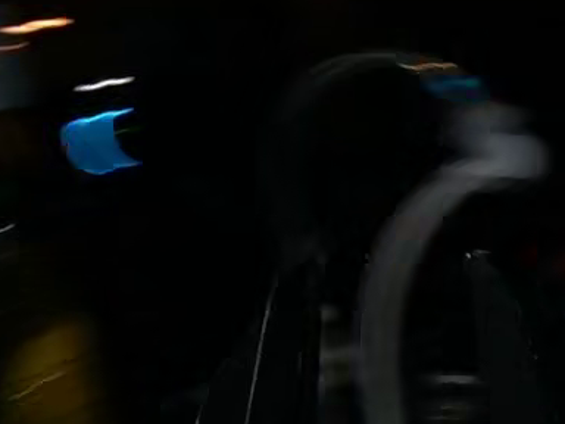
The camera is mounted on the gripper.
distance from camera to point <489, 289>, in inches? roughly 3.6 inches
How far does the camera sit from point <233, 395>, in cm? roughly 7.4 centimeters
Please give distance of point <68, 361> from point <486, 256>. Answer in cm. roughly 40.4 centimeters
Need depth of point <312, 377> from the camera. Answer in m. roughly 0.080 meters
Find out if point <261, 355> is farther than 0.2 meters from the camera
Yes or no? no
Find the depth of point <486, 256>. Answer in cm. roughly 9.6 centimeters
